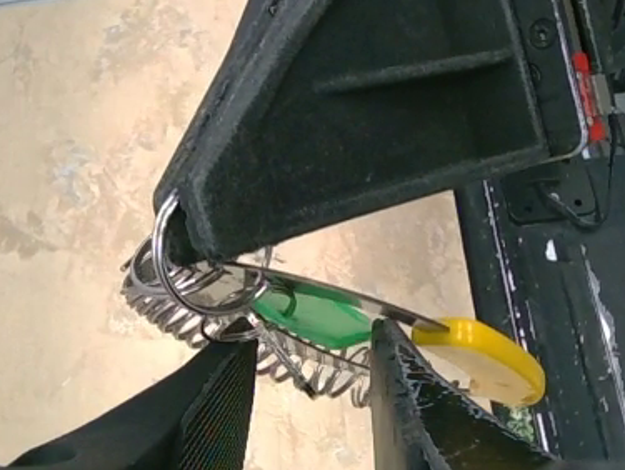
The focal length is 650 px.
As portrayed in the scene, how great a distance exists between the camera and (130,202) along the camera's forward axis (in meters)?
0.58

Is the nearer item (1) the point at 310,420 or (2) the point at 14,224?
(1) the point at 310,420

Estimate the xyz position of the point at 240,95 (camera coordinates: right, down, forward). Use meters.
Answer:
(-0.011, -0.023, 0.105)

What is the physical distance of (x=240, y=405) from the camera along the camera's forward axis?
0.462 ft

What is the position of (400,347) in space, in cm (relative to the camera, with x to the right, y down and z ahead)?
(1.7, 2.2, 12.5)

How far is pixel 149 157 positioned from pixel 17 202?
12.5 cm

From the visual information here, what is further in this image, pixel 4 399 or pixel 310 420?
pixel 4 399

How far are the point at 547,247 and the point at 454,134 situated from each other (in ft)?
1.33

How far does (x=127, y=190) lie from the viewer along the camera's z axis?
1.939ft

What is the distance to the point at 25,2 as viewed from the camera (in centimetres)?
72.2

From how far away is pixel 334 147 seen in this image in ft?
0.37

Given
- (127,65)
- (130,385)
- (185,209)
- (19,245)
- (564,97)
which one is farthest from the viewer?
(127,65)

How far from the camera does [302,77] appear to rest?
11.1 centimetres

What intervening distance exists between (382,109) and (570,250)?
427 millimetres

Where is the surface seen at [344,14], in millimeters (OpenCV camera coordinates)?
(6, -41, 120)

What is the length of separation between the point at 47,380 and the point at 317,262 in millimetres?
233

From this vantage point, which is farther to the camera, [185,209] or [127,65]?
[127,65]

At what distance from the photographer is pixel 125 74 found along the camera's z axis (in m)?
0.65

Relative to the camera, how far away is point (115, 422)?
0.09m

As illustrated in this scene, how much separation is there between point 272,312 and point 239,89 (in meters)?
0.05

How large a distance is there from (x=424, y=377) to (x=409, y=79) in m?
0.06

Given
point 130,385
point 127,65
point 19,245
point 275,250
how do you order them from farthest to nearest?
point 127,65
point 19,245
point 275,250
point 130,385

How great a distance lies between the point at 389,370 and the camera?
119 mm
